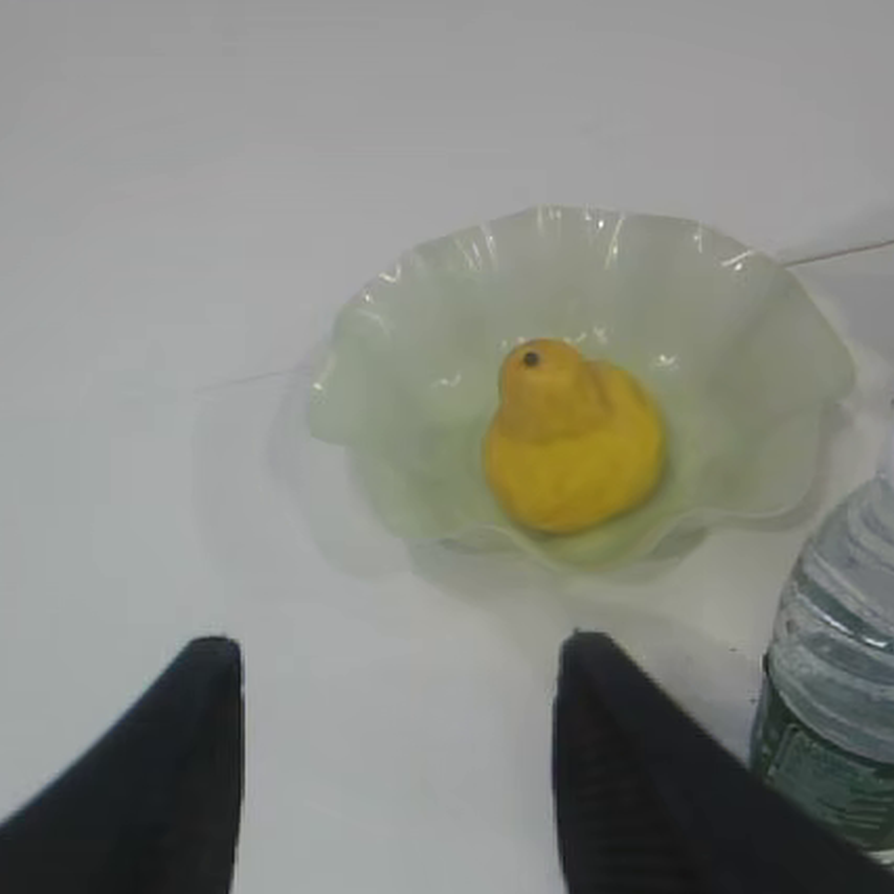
**How wide is the pear where the fingers would close on it?**
I'd say 70 millimeters.

**Which one is farther, camera-wise: the pear or the plate?**
That's the plate.

